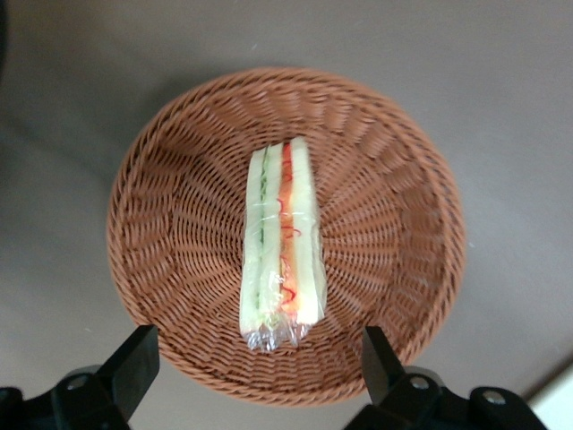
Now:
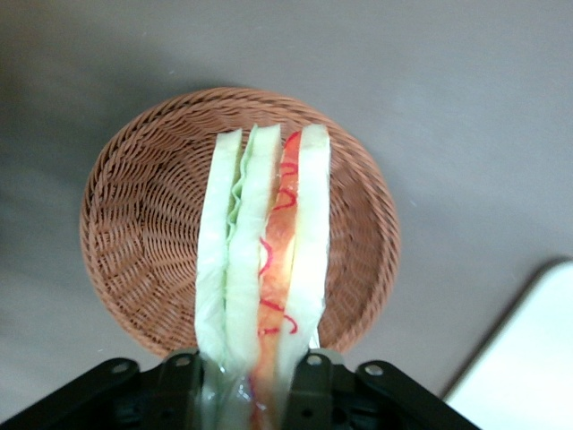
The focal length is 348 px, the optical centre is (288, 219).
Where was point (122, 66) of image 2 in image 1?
[203, 28]
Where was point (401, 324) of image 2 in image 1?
hidden
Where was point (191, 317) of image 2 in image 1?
[201, 315]
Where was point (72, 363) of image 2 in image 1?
[52, 337]
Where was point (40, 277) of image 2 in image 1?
[46, 234]
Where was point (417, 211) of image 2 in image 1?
[473, 254]
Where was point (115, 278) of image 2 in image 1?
[133, 252]
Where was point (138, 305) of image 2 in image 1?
[149, 289]
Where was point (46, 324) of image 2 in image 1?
[36, 288]
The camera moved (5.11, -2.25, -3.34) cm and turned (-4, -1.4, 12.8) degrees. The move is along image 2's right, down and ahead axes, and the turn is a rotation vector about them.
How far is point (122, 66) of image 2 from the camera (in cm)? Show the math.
In image 1: (203, 28)
Lens distortion: small
Corrected for the turn = (203, 28) rotated by (4, 1.4, -12.8) degrees = (165, 21)
Disparity in y = 21 - 66 = -45 px
Pixels from centre = 21 - 219 = -198 px
Depth = (focal length * move down - pixels from centre * move ahead) / disparity = (348 * (-2.25) - (-198) * (-3.34)) / (-45) = (-783 - 661.32) / (-45) = -1444.32 / (-45) = 32.1 cm
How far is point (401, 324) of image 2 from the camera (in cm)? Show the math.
In image 1: hidden, so can't triangulate
Depth ≈ 40.6 cm
